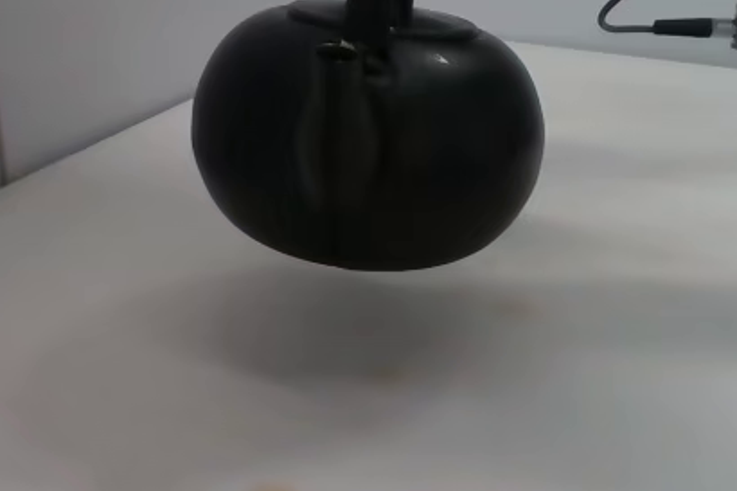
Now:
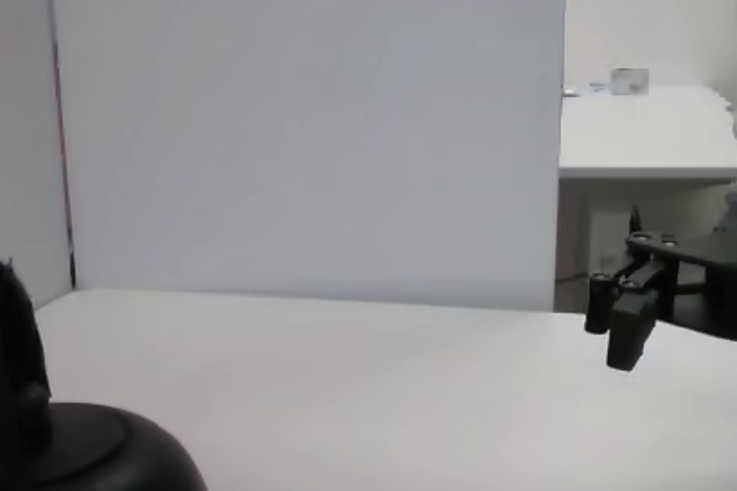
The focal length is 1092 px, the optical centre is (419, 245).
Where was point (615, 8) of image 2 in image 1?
out of view
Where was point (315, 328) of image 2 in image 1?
[593, 77]
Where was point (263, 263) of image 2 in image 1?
[541, 9]
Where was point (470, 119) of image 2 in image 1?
out of view
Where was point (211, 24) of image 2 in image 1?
out of view
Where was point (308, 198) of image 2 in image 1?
out of view
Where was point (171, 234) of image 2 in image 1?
out of view
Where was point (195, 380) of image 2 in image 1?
hidden
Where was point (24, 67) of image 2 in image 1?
out of view
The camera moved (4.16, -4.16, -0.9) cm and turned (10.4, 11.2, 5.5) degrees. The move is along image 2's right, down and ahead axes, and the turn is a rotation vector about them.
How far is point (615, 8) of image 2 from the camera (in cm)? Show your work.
In image 1: out of view, so can't triangulate
Estimated depth ≈ 274.8 cm
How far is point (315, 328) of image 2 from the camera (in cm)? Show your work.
In image 1: (593, 77)
Lens distortion: small
With the camera's turn undone = (593, 77) rotated by (-10.4, -11.2, -5.5) degrees = (370, 272)
Parallax in y = 272 − 328 = -56 px
Pixels from centre = 272 − 245 = 27 px
Depth = (focal length × move down − pixels from centre × move ahead) / parallax = (1092 × (-4.16) − 27 × (-0.9)) / (-56) = (-4542.72 − (-24.3)) / (-56) = -4518.42 / (-56) = 80.7 cm
